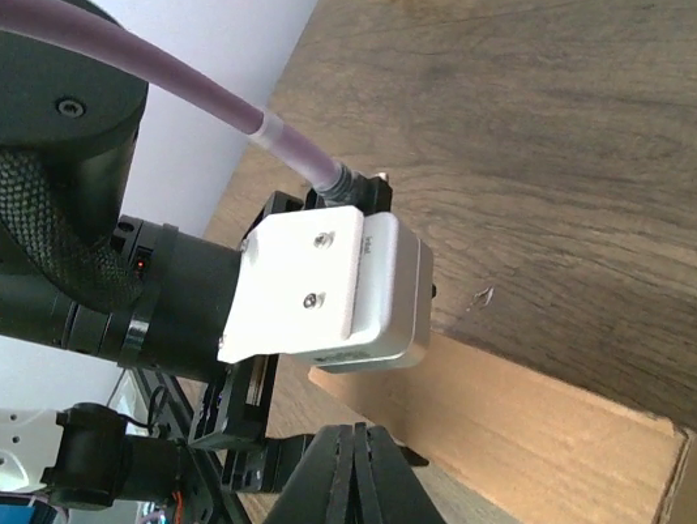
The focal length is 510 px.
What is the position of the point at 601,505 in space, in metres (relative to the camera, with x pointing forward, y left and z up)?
(0.156, -0.079, -0.076)

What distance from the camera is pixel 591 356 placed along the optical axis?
0.27 meters

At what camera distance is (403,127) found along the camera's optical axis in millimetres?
463

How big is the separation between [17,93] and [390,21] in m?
0.50

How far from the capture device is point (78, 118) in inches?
4.57

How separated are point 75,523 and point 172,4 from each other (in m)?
0.75

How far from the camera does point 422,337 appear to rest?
5.95 inches

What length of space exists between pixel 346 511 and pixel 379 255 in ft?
0.27

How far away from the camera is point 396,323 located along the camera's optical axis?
5.47 inches

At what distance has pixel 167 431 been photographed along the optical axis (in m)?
0.58

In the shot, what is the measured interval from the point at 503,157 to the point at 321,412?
0.792ft

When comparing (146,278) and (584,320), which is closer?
(146,278)

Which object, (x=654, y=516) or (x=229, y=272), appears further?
(x=229, y=272)

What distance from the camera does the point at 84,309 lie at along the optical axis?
17.3cm

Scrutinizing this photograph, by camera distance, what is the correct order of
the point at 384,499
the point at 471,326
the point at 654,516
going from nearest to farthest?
1. the point at 384,499
2. the point at 654,516
3. the point at 471,326

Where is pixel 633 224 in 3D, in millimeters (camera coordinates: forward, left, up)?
(275, -154, 20)

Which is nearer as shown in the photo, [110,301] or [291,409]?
[110,301]

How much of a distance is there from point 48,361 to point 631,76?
79.4cm

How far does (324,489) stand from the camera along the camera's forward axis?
2.71 inches

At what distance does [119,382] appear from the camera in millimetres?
785

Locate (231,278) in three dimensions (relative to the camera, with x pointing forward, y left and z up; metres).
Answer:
(0.193, 0.044, -0.007)

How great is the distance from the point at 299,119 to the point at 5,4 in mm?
558

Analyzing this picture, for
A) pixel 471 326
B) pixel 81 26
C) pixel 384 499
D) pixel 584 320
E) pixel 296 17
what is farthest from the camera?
pixel 296 17
